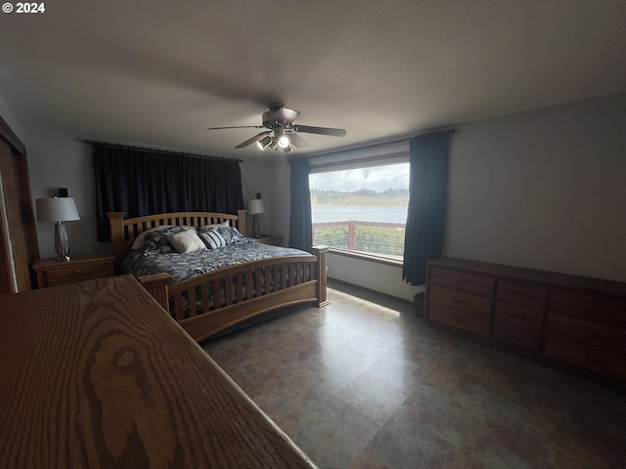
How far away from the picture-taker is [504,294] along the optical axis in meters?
2.25

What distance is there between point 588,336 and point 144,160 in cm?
500

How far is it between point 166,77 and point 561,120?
3.08 metres

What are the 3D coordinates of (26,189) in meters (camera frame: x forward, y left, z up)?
(2.80, 3.08, 0.49)

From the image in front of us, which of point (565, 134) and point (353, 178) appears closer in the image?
point (565, 134)

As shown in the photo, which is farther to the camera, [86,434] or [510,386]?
[510,386]

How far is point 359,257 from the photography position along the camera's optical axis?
152 inches

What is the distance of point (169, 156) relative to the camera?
3824 mm

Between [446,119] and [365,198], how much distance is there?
1.56 m

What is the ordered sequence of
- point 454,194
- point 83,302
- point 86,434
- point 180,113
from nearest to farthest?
1. point 86,434
2. point 83,302
3. point 180,113
4. point 454,194

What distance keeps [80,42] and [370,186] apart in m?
3.22

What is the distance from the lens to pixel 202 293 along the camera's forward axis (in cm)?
230

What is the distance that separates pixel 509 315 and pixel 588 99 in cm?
184

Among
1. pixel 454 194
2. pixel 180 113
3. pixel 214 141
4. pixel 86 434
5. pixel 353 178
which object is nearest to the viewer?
pixel 86 434

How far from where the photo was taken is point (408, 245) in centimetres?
317

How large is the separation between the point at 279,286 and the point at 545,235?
2.58 metres

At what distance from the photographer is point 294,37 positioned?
132cm

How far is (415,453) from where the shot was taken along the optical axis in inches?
55.1

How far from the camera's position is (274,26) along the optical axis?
4.08ft

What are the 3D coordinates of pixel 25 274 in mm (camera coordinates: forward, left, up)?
(2445, 2703, -373)

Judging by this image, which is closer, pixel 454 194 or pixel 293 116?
pixel 293 116

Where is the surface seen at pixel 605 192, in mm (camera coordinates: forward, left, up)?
(2039, -2300, 326)

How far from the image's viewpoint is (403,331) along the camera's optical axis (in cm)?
264
